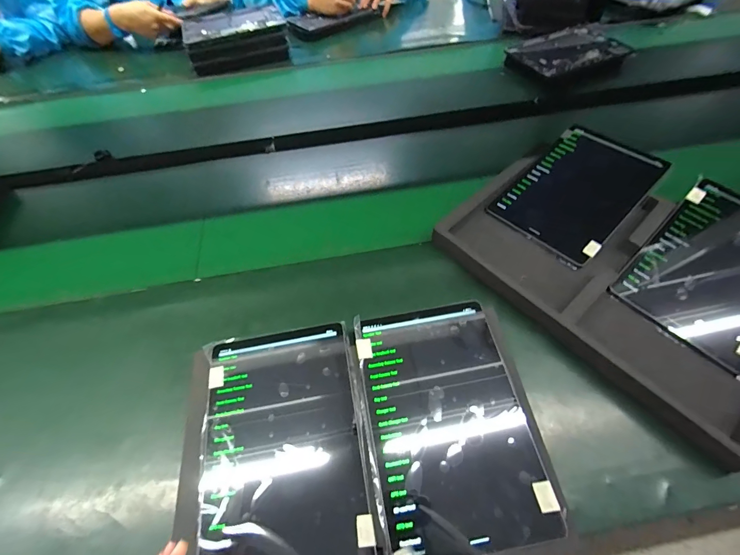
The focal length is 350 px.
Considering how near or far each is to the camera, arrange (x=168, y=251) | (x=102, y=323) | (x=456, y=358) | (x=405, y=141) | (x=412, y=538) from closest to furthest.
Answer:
(x=412, y=538)
(x=456, y=358)
(x=102, y=323)
(x=168, y=251)
(x=405, y=141)

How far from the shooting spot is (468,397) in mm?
393

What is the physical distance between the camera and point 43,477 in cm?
39.9

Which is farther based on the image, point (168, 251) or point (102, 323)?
point (168, 251)

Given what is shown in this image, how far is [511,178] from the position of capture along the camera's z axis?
1.879 feet

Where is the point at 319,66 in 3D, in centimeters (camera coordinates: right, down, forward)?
(-13.4, -56.3, 93.5)

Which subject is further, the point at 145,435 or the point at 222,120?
the point at 222,120

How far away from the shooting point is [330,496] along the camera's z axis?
352 mm

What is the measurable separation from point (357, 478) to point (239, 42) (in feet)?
3.282

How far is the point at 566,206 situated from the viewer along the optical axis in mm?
540

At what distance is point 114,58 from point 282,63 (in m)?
0.609

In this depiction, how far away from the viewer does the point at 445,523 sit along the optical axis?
0.335 meters

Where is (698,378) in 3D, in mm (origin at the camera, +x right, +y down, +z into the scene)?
(391, 120, 417)

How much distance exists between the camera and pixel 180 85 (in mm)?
902

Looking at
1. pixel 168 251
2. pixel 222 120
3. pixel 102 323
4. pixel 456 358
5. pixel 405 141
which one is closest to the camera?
pixel 456 358

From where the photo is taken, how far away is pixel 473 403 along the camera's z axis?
1.276ft

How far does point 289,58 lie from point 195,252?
65.1 cm

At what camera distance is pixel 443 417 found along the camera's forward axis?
1.260 feet

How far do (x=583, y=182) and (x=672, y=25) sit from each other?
755 mm

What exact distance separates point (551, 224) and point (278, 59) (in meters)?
0.818

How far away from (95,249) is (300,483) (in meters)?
0.514

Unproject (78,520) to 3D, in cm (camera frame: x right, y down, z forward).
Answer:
(-31.3, 26.1, 37.7)

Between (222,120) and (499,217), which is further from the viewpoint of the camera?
(222,120)
